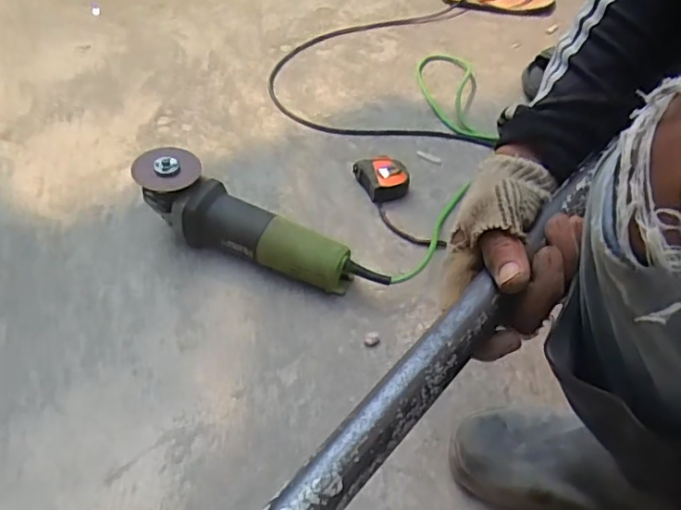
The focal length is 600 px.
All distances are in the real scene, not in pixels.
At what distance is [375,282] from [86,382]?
333mm

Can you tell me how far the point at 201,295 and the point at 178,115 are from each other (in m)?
0.34

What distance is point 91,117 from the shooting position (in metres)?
0.95

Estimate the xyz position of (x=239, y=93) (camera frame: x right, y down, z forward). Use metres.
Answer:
(-0.164, -0.263, 0.990)

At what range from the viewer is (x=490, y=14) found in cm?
116.5

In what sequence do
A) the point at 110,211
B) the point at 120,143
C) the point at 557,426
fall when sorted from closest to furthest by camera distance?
the point at 557,426, the point at 110,211, the point at 120,143

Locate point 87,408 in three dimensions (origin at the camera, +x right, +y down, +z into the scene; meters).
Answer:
(-0.258, 0.158, 0.633)

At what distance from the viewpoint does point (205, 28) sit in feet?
3.50

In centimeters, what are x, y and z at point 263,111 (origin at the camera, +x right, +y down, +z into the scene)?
(-12.1, -22.8, 96.3)

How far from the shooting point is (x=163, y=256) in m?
0.77

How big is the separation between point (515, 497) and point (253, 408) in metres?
0.28

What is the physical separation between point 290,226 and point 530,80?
0.57 meters

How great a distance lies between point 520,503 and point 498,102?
702 mm

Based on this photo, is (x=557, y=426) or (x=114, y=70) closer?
(x=557, y=426)

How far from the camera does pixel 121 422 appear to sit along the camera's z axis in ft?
2.04

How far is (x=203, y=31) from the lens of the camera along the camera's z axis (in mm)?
1061

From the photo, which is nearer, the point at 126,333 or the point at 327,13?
the point at 126,333

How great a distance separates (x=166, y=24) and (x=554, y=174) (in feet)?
2.90

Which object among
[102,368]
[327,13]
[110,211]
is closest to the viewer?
[102,368]

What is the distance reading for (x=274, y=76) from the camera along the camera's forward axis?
101.1 centimetres

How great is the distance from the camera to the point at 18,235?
0.80 m

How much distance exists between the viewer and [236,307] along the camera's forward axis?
2.387 feet
